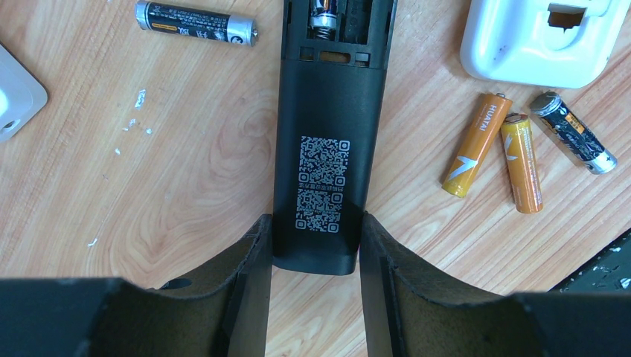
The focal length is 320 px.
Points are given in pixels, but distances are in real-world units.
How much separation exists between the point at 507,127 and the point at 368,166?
0.190 ft

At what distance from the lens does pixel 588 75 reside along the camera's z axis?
0.11 m

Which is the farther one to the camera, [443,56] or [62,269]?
[62,269]

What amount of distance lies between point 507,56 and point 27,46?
0.593ft

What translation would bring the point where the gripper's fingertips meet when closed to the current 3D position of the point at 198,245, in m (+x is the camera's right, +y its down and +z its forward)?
(-0.059, 0.014, 0.008)

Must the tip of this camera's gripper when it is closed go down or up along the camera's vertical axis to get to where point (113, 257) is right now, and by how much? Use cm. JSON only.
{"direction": "down", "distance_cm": 2.1}

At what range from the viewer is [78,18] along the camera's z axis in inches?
4.83

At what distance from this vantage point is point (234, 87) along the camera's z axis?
0.13 metres

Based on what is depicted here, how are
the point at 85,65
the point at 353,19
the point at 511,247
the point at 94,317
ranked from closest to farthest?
the point at 94,317 < the point at 353,19 < the point at 85,65 < the point at 511,247

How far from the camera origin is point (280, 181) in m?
0.13

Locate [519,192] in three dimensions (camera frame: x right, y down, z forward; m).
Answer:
(0.085, 0.005, 0.138)

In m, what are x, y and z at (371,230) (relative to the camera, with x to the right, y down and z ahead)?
(0.019, 0.019, 0.122)

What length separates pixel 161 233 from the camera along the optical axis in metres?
0.16

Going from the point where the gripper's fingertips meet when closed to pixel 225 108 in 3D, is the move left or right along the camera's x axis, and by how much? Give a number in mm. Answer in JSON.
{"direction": "left", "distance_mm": 39}

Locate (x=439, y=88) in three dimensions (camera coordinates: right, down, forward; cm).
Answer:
(4.8, -3.8, 13.0)

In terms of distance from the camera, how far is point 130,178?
146 millimetres

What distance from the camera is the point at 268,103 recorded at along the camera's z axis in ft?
0.44

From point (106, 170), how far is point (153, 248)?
43mm

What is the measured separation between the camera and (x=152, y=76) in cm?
13.0

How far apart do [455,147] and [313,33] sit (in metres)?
0.08

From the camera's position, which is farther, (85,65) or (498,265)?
(498,265)

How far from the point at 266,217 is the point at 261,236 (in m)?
0.02

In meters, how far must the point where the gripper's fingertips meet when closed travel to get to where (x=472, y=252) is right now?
0.08

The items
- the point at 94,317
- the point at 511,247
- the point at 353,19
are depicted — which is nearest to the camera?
the point at 94,317

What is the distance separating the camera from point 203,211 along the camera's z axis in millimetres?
151

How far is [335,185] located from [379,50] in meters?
0.05

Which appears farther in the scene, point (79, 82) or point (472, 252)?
point (472, 252)
